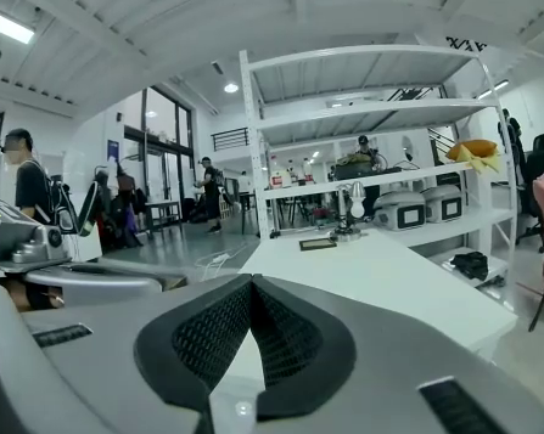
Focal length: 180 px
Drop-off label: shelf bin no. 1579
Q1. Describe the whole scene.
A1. A wide-angle view shows a bright indoor workspace with a white tabletop in front of a white metal shelving unit holding various items. People are standing in the background near tall dark-framed windows, and bags and other gear are gathered on the left. A gripper with dark textured fingers fills the bottom of the view.

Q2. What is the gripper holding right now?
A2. Nothing

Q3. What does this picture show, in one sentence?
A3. It shows a gripper in front of a white table and metal shelves in a large, bright room with several people in the background.

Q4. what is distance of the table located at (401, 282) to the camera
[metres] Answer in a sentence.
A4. From the lens, the table located at (401, 282) is about 0.40 m away.

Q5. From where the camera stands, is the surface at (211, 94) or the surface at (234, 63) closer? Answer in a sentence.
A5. Of the surface at (234, 63) and the surface at (211, 94), the one nearer the lens is the surface at (234, 63).

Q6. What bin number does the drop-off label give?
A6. The drop-off label gives bin number 1579.

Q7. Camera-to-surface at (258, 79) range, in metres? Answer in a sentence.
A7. From the viewpoint of this photo, the surface at (258, 79) is 1.05 m away.

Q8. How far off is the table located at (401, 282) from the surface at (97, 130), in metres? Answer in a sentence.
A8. From the surface at (97, 130) to the table located at (401, 282) it is 4.31 m.

